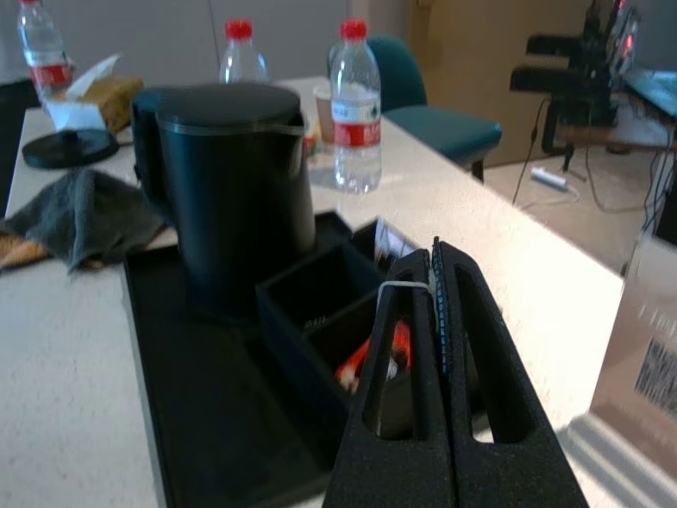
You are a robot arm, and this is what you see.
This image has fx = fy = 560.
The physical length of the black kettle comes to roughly 8.3 in.
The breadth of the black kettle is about 5.7 in.
